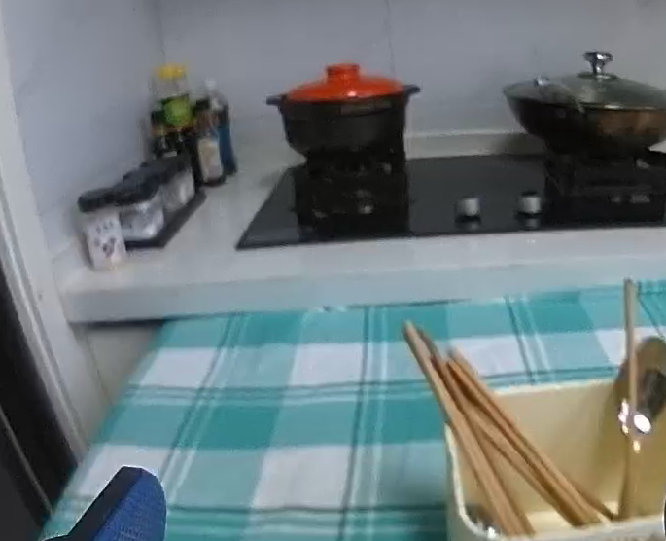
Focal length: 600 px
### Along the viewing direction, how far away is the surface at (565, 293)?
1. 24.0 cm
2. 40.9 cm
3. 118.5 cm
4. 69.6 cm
4

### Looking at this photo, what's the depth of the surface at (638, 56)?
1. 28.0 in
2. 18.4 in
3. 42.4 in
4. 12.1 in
3

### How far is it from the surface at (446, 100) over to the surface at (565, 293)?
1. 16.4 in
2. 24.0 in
2

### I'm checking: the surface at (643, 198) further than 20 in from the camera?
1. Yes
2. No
1

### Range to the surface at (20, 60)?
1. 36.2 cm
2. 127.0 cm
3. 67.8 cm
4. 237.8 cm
3

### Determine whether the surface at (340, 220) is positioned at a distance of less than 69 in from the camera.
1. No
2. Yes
2

